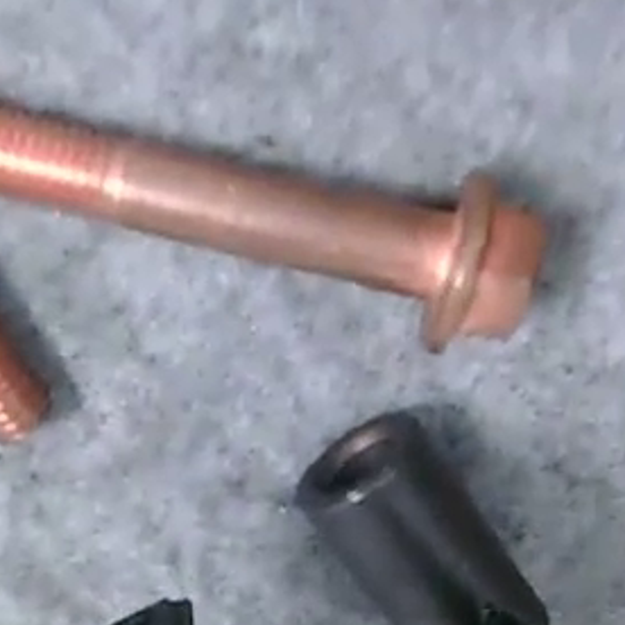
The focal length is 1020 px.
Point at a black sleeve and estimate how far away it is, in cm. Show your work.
Pixel: (408, 544)
Edges: (339, 440), (481, 620)
Size in the image = √((481 - 339)² + (620 - 440)²) = 229 px
Actual size ≈ 2.9 cm
Distance from the camera = focal length · actual size / size in the image = 1020 · 2.9 / 229 = 12.9 cm
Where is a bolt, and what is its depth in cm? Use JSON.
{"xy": [200, 195], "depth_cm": 11.2}
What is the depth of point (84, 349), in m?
0.129
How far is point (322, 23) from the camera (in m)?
0.114
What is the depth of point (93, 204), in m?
0.113
